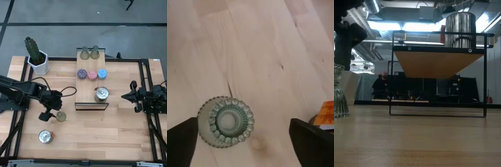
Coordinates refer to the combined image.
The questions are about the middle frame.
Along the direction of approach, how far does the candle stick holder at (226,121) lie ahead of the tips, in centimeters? 3.5 cm more.
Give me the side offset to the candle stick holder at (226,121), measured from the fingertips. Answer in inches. Roughly 0.4 in left.
